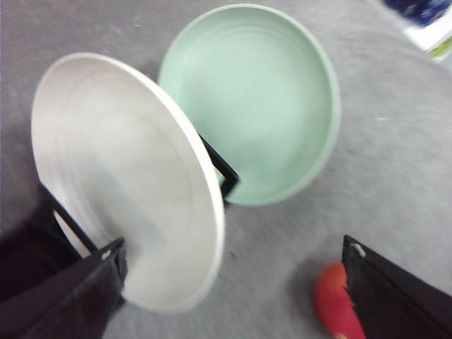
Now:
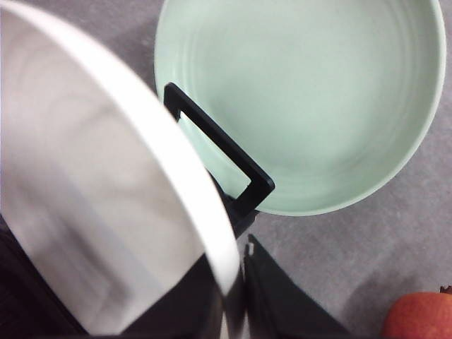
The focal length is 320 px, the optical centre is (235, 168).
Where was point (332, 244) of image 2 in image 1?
[281, 231]
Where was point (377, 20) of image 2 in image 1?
[306, 78]
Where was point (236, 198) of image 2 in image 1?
hidden
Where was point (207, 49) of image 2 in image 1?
[196, 87]
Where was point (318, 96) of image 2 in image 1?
[271, 122]
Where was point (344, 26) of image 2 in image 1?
[287, 79]
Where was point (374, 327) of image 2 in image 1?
[310, 290]
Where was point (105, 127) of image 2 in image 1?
[142, 129]
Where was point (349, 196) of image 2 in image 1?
[290, 189]
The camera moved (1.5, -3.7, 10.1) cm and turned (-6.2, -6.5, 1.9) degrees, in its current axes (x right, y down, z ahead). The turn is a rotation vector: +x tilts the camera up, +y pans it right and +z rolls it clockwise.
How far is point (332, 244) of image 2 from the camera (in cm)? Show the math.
Same point in image 1: (281, 231)
Lens distortion: small
With the camera's turn undone = (281, 231) rotated by (6.2, 6.5, -1.9) degrees = (319, 194)
Shift in y = 194 - 244 = -50 px
Pixels from centre = 194 - 168 = 26 px
Depth = (focal length · move down - pixels from centre · move ahead) / shift = (320 · (-3.7) - 26 · 10.1) / (-50) = (-1184 - 262.6) / (-50) = -1446.6 / (-50) = 28.9 cm
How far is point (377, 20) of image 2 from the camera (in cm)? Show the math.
Same point in image 1: (306, 78)
Lens distortion: small
With the camera's turn undone = (306, 78) rotated by (6.2, 6.5, -1.9) degrees = (345, 32)
Shift in x = 345 - 377 = -32 px
Pixels from centre = 345 - 235 = 110 px
Depth = (focal length · move right - pixels from centre · move ahead) / shift = (320 · 1.5 - 110 · 10.1) / (-32) = (480 - 1111) / (-32) = -631 / (-32) = 19.7 cm
